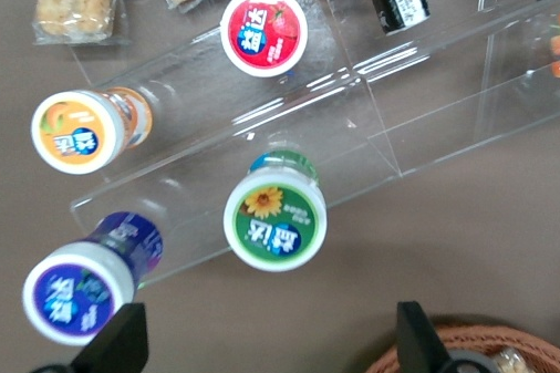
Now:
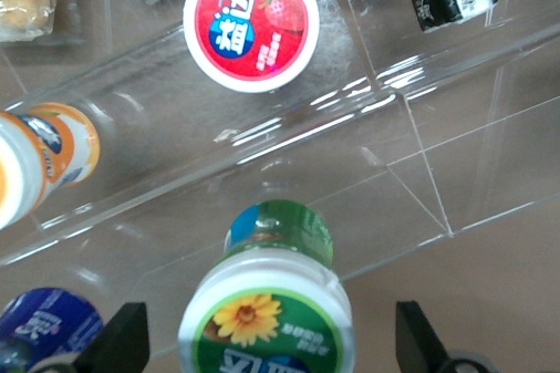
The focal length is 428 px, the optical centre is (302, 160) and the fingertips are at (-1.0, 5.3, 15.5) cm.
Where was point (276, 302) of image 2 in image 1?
[280, 192]
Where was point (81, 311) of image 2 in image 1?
[148, 226]
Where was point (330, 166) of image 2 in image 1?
[316, 129]
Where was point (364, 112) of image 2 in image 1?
[340, 90]
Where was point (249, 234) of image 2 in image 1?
[262, 164]
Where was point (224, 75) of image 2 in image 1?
[246, 65]
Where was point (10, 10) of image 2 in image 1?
[83, 20]
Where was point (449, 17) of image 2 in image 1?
[397, 25]
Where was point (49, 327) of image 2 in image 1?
[131, 231]
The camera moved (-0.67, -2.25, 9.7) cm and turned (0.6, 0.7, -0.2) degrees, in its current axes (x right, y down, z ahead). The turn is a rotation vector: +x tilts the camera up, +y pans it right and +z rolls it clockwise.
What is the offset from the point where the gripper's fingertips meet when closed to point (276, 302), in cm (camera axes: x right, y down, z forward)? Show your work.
Match in image 1: (280, 192)
Lens distortion: small
Corrected for the turn = (280, 192) rotated by (-0.6, -0.7, 0.2) degrees = (275, 196)
Shift in y = 196 - 302 = -106 px
Pixels from centre = 196 - 160 = 36 px
Depth = (focal length * move down - pixels from centre * move ahead) / shift = (428 * (-2.25) - 36 * 9.7) / (-106) = (-963 - 349.2) / (-106) = -1312.2 / (-106) = 12.4 cm
Right of the camera = (x - centre x) * depth / focal length = (276 - 302) * 12.4 / 428 = -0.8 cm
Down from the camera = (y - centre y) * depth / focal length = (302 - 160) * 12.4 / 428 = 4.1 cm
Offset = (right, down, depth) - fingertips = (-0.8, 4.1, 12.4) - (-1.0, 5.3, 15.5) = (0.2, -1.2, -3.1) cm
Between the fingers? maybe
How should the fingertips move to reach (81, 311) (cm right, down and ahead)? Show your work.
Match in image 1: (148, 226)
Lens distortion: small
Corrected for the turn = (148, 226) rotated by (-0.6, -0.7, 0.2) degrees = (142, 230)
Shift in y = 230 - 311 = -81 px
Pixels from centre = 230 - 160 = 70 px
Depth = (focal length * move down - pixels from centre * move ahead) / shift = (428 * (-2.25) - 70 * 9.7) / (-81) = (-963 - 679) / (-81) = -1642 / (-81) = 20.3 cm
Right of the camera: about -10.7 cm
Down from the camera: about 7.2 cm
Offset = (right, down, depth) - fingertips = (-10.7, 7.2, 20.3) - (-1.0, 5.3, 15.5) = (-9.7, 1.9, 4.8) cm
Between the fingers? no
